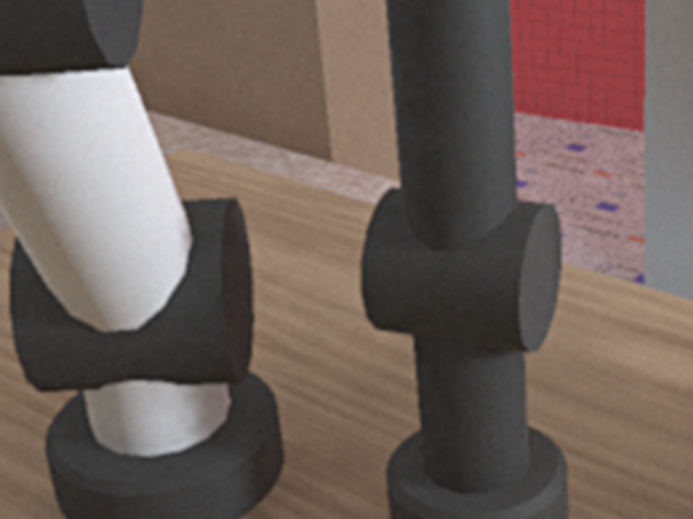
**What is the depth value of the surface at (x=576, y=445)?
(a) 62 centimeters
(b) 113 centimeters**
a

**Is the distance from the camera to the surface at (x=405, y=465) smaller than the distance from the camera to the surface at (x=653, y=265)?
(a) No
(b) Yes**
b

**Say the depth of the surface at (x=177, y=348).
(a) 55 centimeters
(b) 116 centimeters**
a

**Range to the surface at (x=206, y=486)?
(a) 31 centimeters
(b) 16 centimeters
(c) 58 centimeters
(d) 108 centimeters**
c

